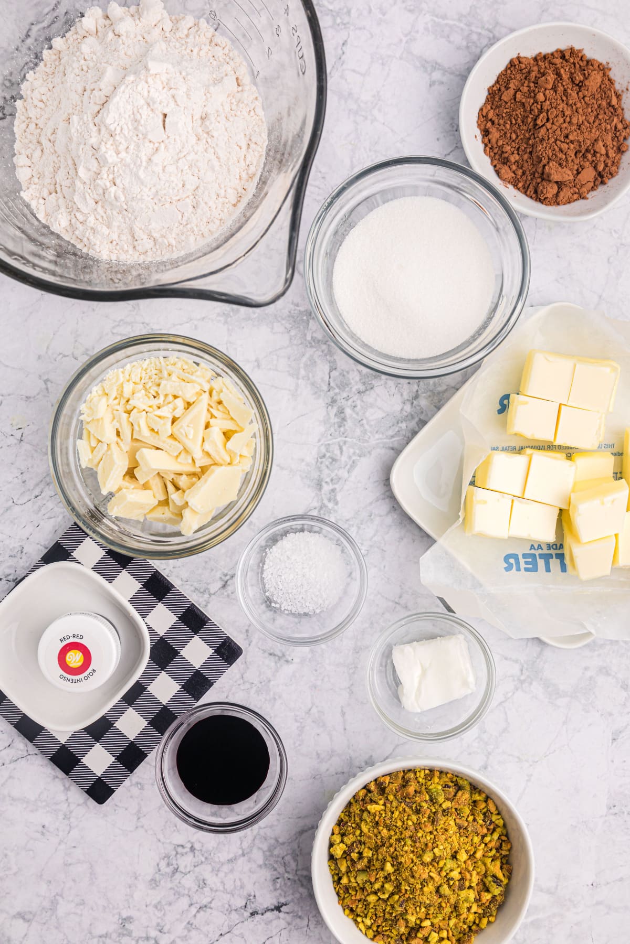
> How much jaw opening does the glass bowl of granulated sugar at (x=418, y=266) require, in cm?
11.4 centimetres.
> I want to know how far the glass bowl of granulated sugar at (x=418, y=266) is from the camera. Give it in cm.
42.0 centimetres.
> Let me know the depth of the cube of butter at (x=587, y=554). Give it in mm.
416 millimetres.
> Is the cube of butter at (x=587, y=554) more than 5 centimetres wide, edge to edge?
No.
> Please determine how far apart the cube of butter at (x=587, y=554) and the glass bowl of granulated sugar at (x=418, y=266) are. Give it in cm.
16.6 centimetres.
